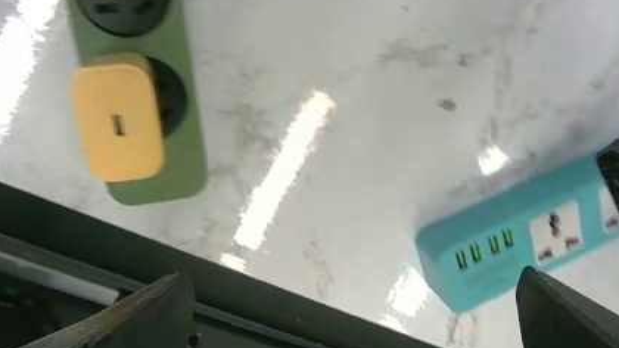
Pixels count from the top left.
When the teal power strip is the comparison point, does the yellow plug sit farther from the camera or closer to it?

Closer

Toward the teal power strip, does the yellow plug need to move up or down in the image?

Down

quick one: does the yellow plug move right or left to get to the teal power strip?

Right

